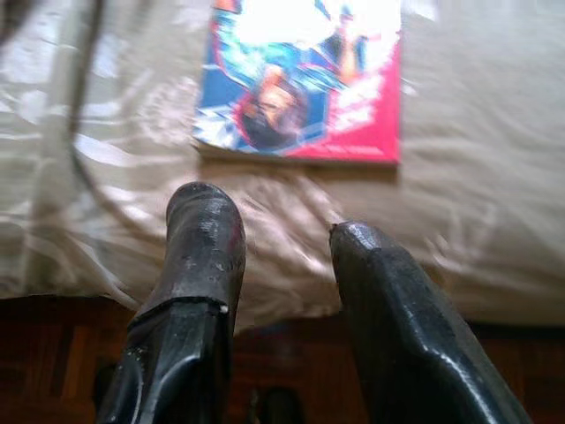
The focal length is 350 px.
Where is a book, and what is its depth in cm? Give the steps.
Location: (305, 83)
Opposite edges: (201, 79), (400, 82)
Span in pixels = sqrt((400 - 201)^2 + (82 - 79)^2) = 199 px
True span ≈ 15.5 cm
Depth = focal length * true span / span in pixels = 350 * 15.5 / 199 = 27.3 cm
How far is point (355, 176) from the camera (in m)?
0.26
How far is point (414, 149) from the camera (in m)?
0.26
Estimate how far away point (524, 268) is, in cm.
26.2
